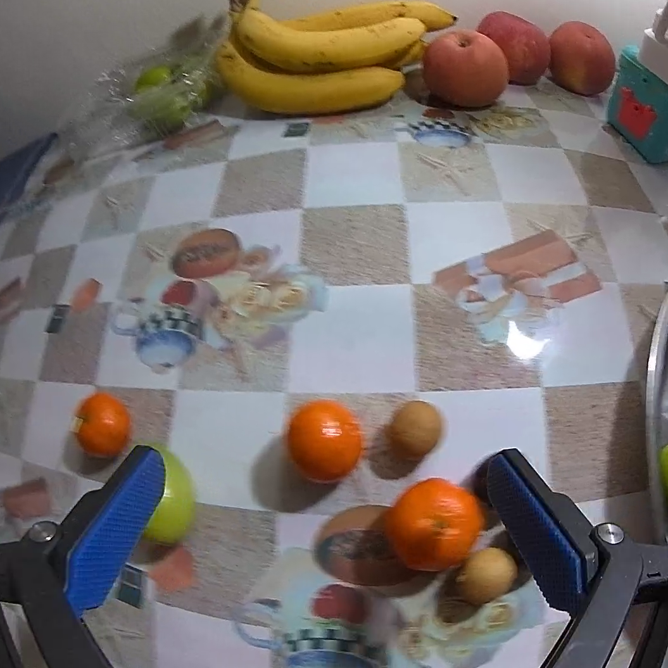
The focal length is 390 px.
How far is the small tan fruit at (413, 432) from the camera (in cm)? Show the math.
Actual size ≈ 2.6 cm
Edges: (402, 456), (428, 403)
Apparent size = sqrt((428 - 402)^2 + (456 - 403)^2) = 59 px
Distance = focal length * actual size / apparent size = 390 * 2.6 / 59 = 17.2 cm
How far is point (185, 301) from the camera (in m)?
0.236
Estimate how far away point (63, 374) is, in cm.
23.3
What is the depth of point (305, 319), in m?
0.215
